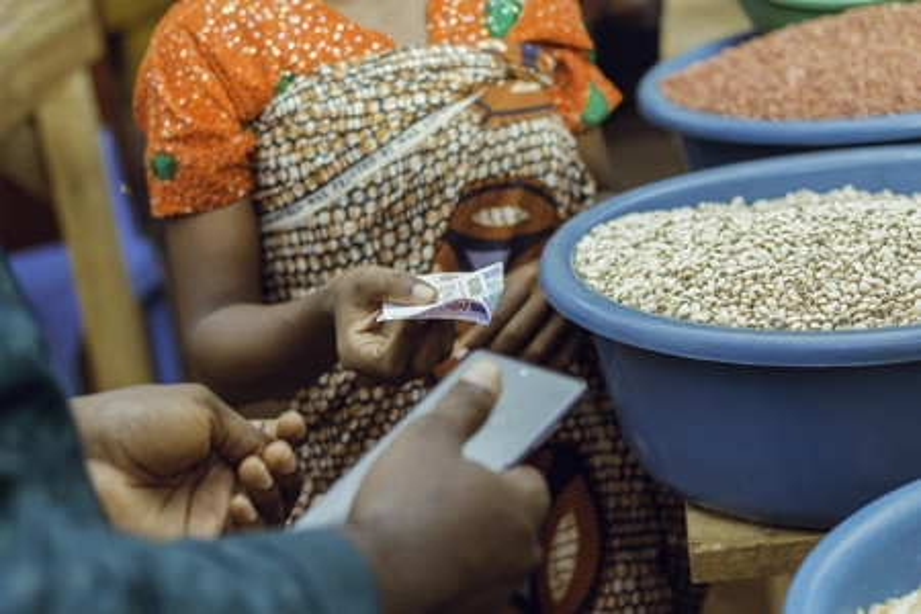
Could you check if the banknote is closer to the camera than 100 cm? no
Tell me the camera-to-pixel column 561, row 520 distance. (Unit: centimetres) 199
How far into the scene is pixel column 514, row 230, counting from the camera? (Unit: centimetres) 198
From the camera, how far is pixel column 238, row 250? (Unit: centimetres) 192
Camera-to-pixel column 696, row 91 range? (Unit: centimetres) 224
